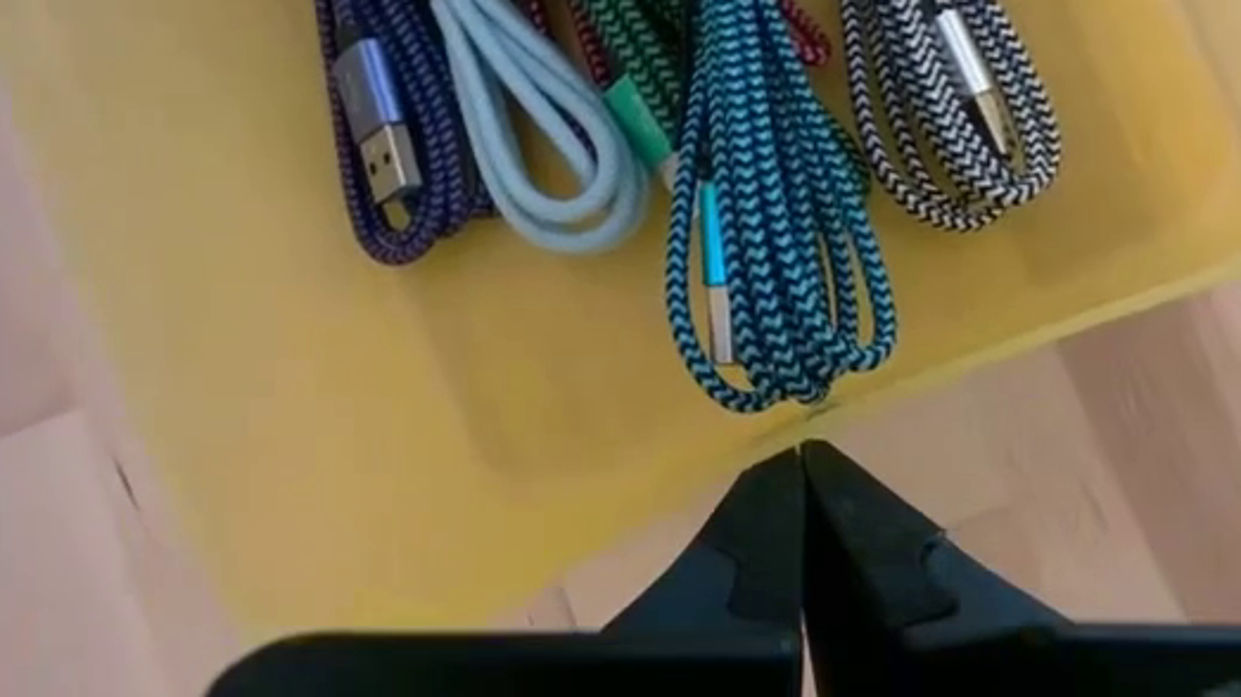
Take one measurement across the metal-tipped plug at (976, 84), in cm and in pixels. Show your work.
Real size ≈ 2.8 cm
Edges: (947, 10), (1003, 154)
Size in the image = sqrt((1003 - 947)^2 + (154 - 10)^2) = 155 px
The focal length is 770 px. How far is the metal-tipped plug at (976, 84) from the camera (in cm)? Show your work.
Depth = focal length * real size / size in the image = 770 * 2.8 / 155 = 13.9 cm
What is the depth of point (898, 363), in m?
0.16
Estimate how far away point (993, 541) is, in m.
0.15
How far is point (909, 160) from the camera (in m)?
0.14
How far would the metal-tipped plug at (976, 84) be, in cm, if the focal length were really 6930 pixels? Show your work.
Depth = focal length * real size / size in the image = 6930 * 2.8 / 155 = 125.2 cm
